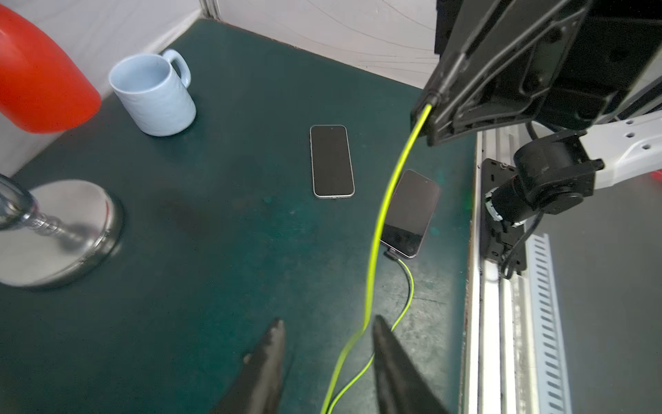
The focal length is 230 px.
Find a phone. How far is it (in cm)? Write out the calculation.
Pixel: (329, 143)
Endpoints: (311, 162), (350, 160)
Apparent size = sqrt((350 - 311)^2 + (162 - 160)^2) = 39 px
Real size: about 7.2 cm
Distance = focal length * real size / apparent size = 230 * 7.2 / 39 = 42.5 cm
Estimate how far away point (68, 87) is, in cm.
23.1
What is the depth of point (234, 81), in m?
0.496
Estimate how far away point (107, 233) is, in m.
0.318
